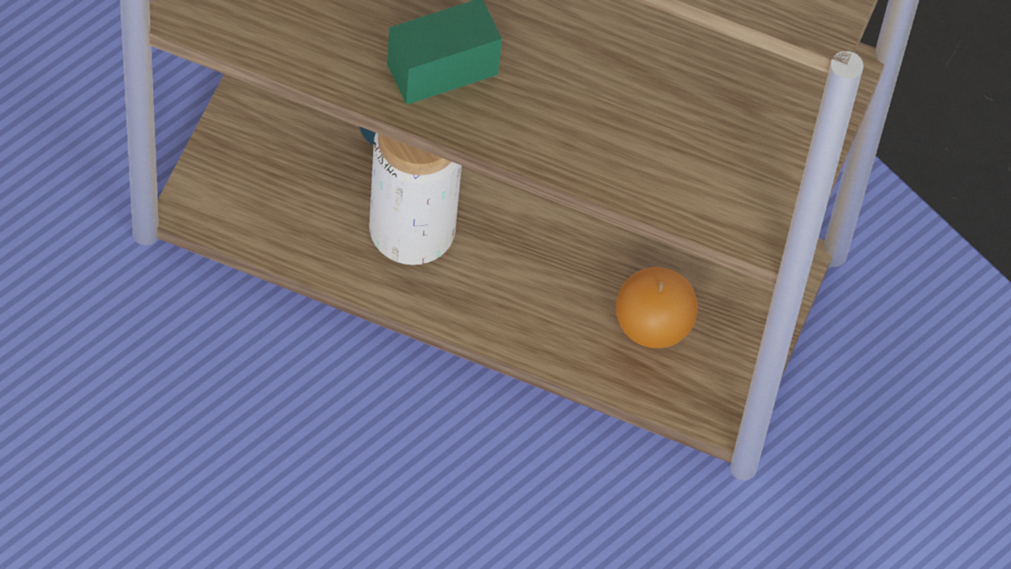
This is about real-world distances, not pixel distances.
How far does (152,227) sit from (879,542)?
23.34 inches

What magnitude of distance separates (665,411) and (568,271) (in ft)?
0.447

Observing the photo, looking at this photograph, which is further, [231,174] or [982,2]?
[982,2]

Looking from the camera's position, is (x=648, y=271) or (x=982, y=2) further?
(x=982, y=2)

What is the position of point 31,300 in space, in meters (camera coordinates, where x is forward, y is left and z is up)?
(2.937, 0.356, -0.012)

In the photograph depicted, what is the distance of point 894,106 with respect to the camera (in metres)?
4.155

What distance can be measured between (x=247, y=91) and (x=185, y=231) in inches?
5.19

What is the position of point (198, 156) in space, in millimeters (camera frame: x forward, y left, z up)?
(2984, 234, 98)

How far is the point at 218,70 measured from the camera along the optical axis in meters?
2.714

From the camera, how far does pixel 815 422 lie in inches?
115.19

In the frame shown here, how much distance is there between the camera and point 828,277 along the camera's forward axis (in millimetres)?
2985

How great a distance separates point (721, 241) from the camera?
2.656 meters

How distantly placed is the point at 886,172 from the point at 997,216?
108.8 centimetres

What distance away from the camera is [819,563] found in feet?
9.419

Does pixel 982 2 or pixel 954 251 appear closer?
pixel 954 251

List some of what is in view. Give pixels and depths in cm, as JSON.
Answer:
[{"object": "jar", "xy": [412, 201], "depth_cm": 286.0}]

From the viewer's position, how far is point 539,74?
271.0cm

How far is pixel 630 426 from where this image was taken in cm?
291.5
